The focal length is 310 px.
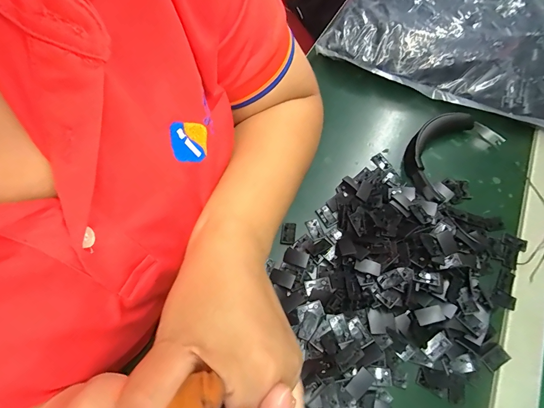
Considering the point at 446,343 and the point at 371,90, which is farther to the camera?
the point at 371,90

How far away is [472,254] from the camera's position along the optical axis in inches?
13.14

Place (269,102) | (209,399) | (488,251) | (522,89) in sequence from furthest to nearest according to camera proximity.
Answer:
1. (522,89)
2. (488,251)
3. (269,102)
4. (209,399)

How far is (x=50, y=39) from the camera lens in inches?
5.15

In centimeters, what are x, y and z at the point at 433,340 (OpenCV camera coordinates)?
(15.7, 13.3, 30.5)

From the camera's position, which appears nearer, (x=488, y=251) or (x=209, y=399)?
(x=209, y=399)

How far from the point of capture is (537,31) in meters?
0.410

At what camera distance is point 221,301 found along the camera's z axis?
15.3 centimetres

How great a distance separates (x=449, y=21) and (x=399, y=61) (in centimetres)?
7.5

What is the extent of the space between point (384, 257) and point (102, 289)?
26.2cm

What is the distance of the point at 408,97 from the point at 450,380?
0.364 m

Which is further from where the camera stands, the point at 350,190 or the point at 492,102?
the point at 492,102

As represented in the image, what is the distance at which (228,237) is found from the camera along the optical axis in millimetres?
186

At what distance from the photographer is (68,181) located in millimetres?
153

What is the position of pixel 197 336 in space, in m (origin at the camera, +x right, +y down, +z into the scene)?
(-0.034, 0.061, 0.145)

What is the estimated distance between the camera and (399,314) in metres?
0.311

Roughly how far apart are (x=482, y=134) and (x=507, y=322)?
24.4 centimetres

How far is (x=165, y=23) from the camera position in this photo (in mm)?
163

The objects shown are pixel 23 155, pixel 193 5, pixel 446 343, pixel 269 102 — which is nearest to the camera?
pixel 23 155

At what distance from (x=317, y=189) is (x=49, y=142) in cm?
28.5

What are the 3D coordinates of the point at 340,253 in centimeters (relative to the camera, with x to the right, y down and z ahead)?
(7.2, 5.3, 33.3)

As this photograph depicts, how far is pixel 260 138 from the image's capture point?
265mm

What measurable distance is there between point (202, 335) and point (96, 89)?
12.0 cm
